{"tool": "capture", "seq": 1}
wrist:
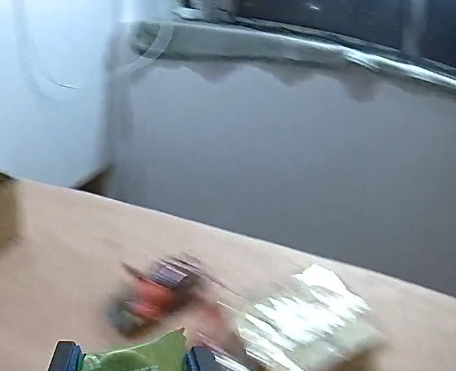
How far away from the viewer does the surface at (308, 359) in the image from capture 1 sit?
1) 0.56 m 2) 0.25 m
2
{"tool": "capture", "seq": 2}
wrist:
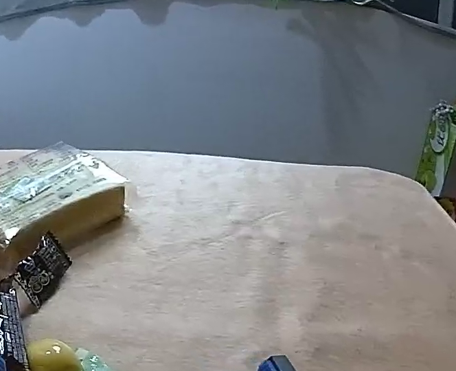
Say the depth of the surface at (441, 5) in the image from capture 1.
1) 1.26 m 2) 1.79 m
1
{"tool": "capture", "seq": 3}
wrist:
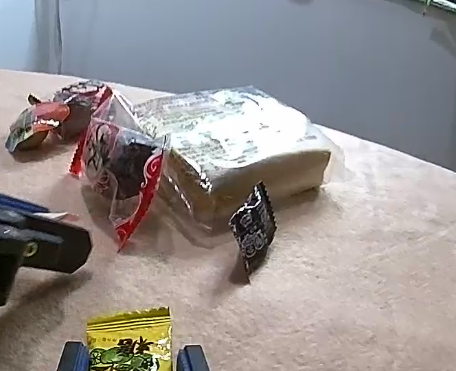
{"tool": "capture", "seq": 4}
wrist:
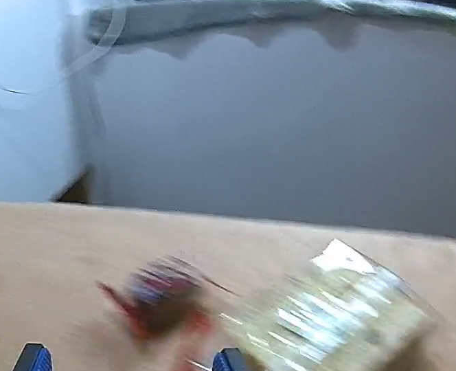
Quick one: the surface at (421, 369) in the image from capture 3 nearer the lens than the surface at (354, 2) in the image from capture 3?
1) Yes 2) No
1
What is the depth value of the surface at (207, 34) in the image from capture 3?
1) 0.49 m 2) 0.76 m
2
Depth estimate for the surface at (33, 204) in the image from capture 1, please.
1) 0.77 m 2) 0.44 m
2
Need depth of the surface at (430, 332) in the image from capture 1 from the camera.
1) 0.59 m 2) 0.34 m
2
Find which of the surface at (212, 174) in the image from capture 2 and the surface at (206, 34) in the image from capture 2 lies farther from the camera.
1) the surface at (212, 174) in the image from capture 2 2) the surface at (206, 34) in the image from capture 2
2
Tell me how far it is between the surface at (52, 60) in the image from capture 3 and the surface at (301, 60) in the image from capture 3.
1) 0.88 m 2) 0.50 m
2
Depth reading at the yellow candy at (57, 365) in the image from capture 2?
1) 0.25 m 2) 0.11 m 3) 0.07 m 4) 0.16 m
4
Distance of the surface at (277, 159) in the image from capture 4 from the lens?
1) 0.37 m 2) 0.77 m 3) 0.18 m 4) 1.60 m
2
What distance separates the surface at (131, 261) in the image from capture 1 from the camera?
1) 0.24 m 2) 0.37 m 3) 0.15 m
2
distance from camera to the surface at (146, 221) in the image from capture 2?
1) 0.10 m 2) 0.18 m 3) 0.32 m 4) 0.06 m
3
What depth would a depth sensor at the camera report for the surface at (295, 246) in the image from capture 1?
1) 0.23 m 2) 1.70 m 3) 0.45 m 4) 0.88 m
4
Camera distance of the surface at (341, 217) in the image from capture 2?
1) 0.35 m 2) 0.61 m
1
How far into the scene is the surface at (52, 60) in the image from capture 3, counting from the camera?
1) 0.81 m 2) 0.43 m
1
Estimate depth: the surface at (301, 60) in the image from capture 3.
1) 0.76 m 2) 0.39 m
1
